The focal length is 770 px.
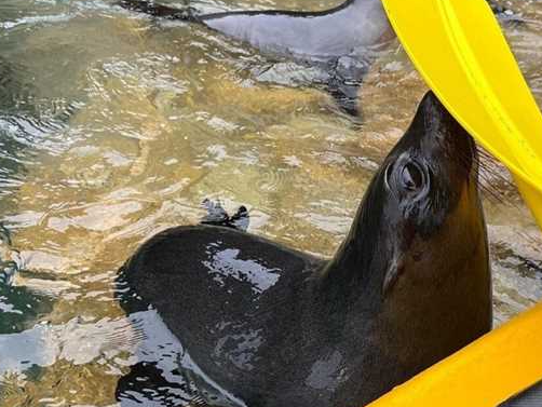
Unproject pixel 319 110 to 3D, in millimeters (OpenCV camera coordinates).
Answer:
(277, -535, 4393)

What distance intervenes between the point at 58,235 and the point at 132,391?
3.24ft

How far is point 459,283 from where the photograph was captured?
6.44 ft

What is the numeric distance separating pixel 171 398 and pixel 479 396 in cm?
126

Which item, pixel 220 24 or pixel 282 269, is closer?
pixel 282 269

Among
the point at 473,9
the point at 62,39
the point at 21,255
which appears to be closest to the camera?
the point at 473,9

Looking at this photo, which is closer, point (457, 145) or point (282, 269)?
point (457, 145)

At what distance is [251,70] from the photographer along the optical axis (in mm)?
4905

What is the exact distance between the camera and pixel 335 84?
15.6 ft

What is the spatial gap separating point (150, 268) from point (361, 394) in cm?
95

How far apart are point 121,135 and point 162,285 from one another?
1.59 m

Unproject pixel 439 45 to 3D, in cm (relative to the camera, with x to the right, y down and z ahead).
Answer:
(40, -37, 176)

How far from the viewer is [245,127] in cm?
413

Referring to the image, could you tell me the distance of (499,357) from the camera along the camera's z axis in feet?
4.59

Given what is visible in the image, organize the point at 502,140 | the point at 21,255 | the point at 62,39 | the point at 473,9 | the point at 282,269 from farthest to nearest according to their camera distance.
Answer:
the point at 62,39 → the point at 21,255 → the point at 282,269 → the point at 473,9 → the point at 502,140

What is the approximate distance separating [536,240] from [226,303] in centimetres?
136

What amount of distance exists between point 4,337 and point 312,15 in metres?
3.41

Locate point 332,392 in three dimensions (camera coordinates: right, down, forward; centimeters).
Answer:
(17, 52, 212)

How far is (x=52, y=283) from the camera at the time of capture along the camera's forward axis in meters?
2.93

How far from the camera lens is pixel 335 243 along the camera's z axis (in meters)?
3.07

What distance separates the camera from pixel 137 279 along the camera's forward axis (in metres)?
2.71

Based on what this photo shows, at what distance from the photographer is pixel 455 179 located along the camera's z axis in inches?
71.2

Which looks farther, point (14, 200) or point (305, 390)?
point (14, 200)
